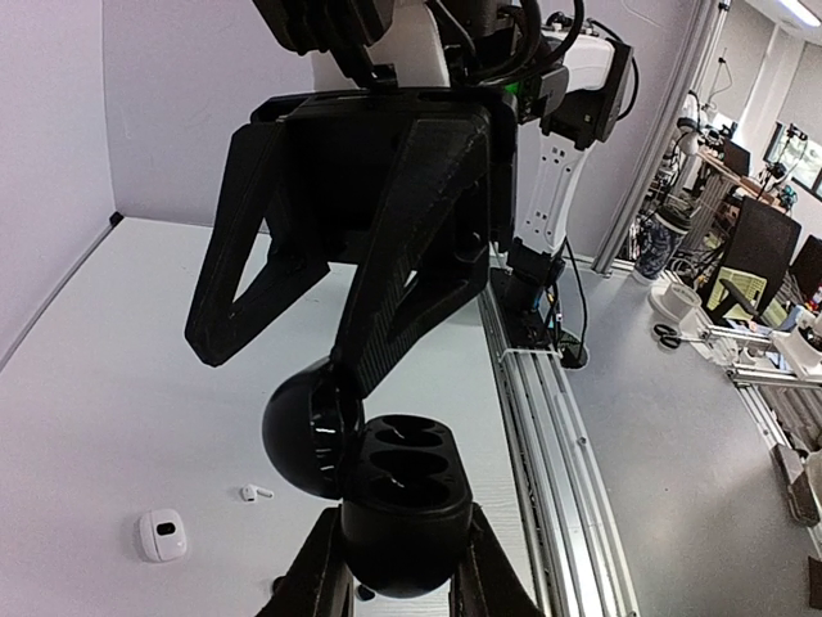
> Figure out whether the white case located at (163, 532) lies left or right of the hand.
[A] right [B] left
B
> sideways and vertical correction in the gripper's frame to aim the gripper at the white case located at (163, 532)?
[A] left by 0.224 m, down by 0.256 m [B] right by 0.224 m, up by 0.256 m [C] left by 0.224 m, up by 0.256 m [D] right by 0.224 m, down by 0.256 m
A
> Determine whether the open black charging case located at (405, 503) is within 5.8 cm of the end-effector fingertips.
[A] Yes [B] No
A
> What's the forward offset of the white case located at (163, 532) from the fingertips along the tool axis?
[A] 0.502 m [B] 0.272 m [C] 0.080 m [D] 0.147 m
D
